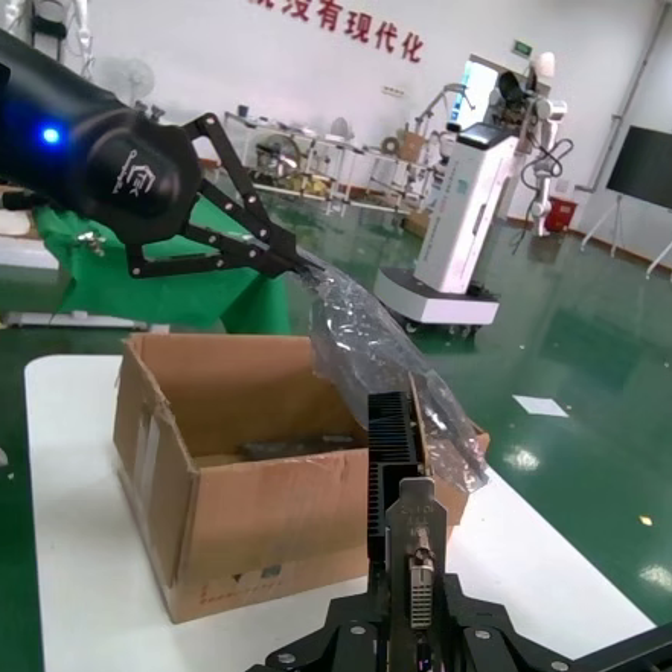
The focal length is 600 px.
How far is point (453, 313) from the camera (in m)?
3.53
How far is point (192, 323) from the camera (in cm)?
162.5
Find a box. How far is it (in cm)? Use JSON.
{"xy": [238, 534], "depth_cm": 49.5}
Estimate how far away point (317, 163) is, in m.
6.13
